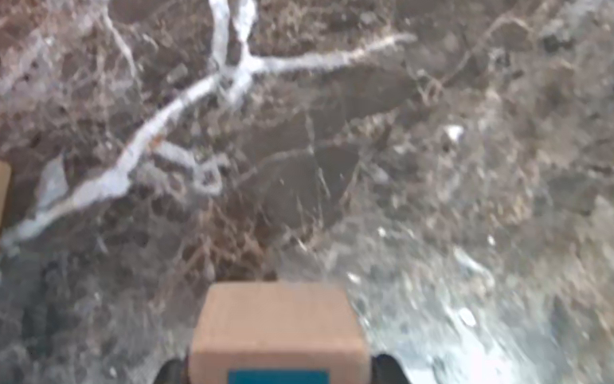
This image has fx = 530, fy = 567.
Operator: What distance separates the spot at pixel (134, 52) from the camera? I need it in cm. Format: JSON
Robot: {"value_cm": 14.1}
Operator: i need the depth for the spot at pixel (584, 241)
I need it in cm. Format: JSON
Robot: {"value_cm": 15.0}
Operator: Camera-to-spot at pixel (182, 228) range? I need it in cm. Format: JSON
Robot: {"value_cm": 14.6}
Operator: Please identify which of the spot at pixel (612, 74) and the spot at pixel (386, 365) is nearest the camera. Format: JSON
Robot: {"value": "spot at pixel (386, 365)"}
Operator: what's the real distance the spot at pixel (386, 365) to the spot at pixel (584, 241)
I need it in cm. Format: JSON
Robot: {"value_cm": 8.0}
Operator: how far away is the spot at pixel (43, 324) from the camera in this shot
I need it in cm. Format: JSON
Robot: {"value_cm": 14.8}
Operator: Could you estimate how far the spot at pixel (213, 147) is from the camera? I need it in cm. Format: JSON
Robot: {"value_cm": 14.4}
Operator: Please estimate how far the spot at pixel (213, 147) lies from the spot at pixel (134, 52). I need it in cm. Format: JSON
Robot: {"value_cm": 3.3}
